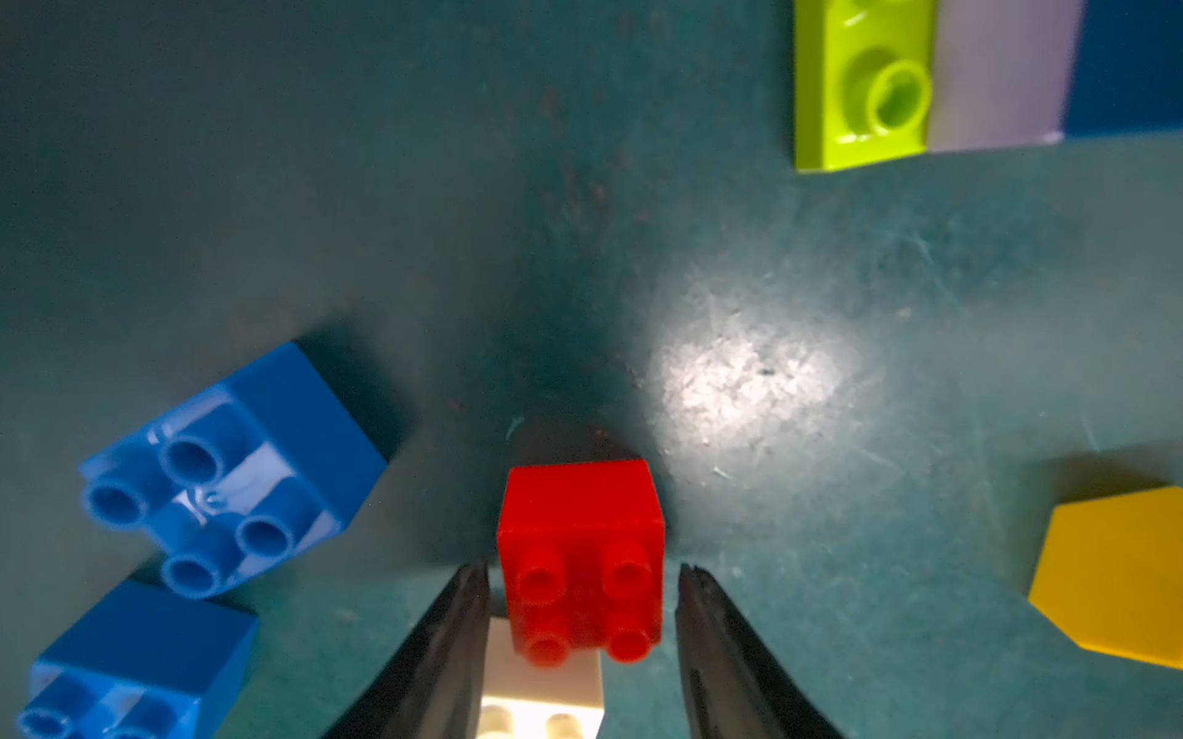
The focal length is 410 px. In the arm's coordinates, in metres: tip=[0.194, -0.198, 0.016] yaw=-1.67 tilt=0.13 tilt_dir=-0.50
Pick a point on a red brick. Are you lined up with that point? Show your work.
Red brick: at (581, 562)
Where the gripper would land: (585, 593)
Offset right in the picture ≈ -0.001 m
Offset up in the picture ≈ 0.021 m
Picture right, in the arm's axes = (cos(yaw), sin(yaw)) = (cos(-1.67), sin(-1.67)) = (-0.099, -0.995)
Picture up, in the arm's axes = (-sin(yaw), cos(yaw)) = (0.995, -0.099)
Move = offset right × picture right + offset up × picture up = -0.001 × (-0.099, -0.995) + 0.021 × (0.995, -0.099) = (0.021, -0.001) m
Target = tip + move = (0.194, -0.198) + (0.021, -0.001) = (0.215, -0.199) m
Distance to move = √(0.021² + (-0.001)²) = 0.021 m
Lined up (within 0.02 m)? 0.021 ≥ 0.02, so no
